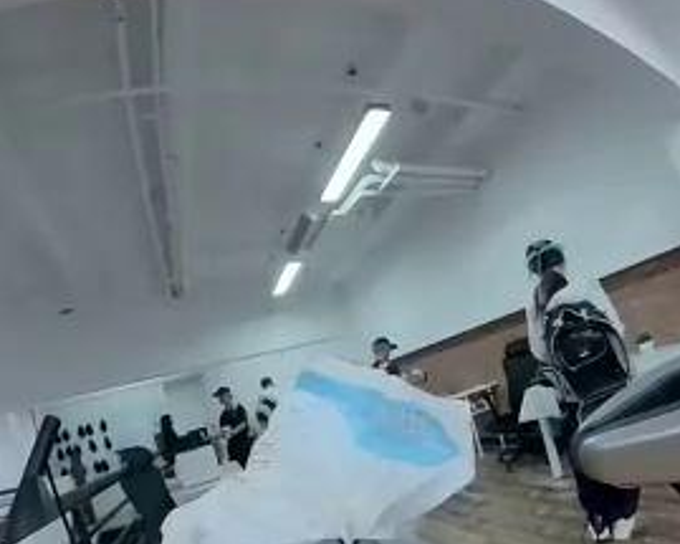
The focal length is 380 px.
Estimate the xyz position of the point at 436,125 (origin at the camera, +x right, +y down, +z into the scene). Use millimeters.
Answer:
(920, -1462, 3707)

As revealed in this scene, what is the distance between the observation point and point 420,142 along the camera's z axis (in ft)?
12.882

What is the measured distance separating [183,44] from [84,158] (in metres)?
1.471

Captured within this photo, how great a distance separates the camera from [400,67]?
3012 millimetres

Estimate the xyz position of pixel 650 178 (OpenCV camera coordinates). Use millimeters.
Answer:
(2308, -813, 2440)

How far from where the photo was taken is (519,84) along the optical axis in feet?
10.694

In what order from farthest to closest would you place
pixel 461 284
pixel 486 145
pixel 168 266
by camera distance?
pixel 168 266, pixel 461 284, pixel 486 145

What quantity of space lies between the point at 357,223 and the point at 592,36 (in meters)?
3.974

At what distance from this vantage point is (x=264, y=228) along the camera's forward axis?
505.1 cm

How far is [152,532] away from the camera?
185.2 centimetres

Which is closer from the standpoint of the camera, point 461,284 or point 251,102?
point 251,102

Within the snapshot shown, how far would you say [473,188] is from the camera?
13.259ft

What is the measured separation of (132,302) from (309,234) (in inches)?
131.40

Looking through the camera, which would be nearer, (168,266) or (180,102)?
(180,102)

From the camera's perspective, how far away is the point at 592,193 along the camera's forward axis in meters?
2.909

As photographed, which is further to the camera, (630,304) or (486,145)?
(486,145)

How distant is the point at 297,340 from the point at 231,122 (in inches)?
145.44

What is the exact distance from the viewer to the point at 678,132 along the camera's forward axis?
199.7 centimetres

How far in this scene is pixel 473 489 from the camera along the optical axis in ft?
9.568

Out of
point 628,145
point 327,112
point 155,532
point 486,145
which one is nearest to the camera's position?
point 155,532

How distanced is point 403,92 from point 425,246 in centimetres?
237.1

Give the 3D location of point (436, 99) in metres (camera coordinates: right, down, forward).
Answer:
(0.736, -1.377, 2.954)

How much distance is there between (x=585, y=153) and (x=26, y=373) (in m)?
7.296
